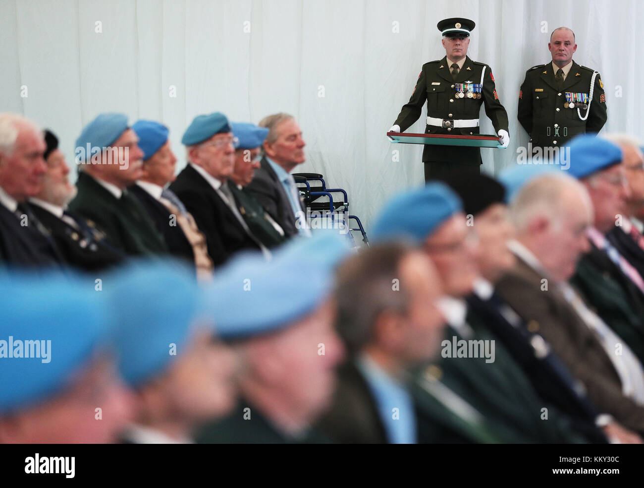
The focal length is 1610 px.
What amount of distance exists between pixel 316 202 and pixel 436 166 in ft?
6.29

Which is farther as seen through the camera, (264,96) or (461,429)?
(264,96)

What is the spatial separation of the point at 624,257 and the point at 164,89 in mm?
11487

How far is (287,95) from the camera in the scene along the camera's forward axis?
664 inches

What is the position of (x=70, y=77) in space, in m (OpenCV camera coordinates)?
(-2.67, -1.77, 17.05)

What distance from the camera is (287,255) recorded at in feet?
8.38

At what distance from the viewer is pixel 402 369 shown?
2.85 metres

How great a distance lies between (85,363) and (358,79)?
582 inches

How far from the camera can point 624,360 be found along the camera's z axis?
4.73 m

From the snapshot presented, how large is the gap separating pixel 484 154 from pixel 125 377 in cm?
1419

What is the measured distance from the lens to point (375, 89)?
1650cm

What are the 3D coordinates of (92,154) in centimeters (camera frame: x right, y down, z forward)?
(-92, -36, 642)

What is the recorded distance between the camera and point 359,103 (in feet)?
54.7

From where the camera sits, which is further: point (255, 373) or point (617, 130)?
point (617, 130)

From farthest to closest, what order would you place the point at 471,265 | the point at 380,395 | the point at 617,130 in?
1. the point at 617,130
2. the point at 471,265
3. the point at 380,395

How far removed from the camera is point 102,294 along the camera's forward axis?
6.81 ft

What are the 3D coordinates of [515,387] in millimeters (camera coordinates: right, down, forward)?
(430, 317, 3561)

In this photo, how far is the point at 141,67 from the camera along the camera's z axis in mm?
16906

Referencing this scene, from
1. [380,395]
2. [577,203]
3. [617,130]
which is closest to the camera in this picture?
[380,395]

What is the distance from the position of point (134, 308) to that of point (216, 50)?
14.8 meters

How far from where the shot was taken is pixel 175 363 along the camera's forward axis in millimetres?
2154

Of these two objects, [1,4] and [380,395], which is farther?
[1,4]

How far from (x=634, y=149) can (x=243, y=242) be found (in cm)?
193
